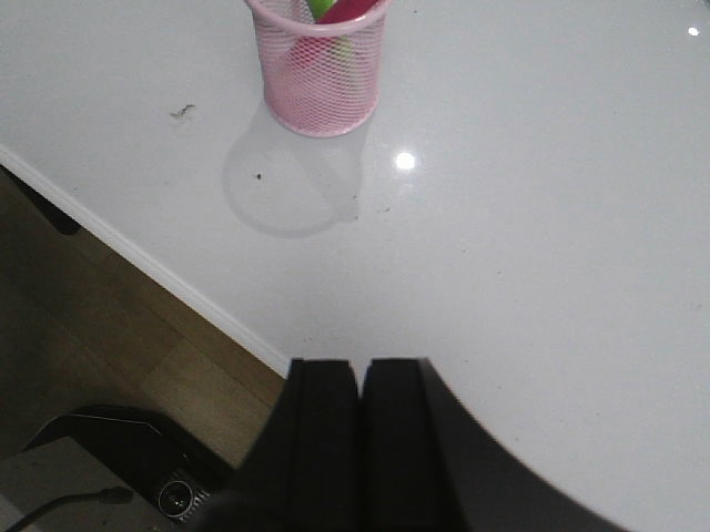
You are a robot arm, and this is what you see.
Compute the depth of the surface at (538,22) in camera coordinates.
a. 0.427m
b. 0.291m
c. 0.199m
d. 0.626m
a.
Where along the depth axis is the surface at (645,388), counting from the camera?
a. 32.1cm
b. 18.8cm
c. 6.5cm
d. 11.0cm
a.
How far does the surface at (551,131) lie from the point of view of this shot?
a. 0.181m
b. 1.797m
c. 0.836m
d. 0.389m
d.
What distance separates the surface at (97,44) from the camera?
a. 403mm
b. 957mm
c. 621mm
a.
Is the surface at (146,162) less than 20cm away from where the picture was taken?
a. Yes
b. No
b.
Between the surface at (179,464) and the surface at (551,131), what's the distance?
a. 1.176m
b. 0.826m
b.
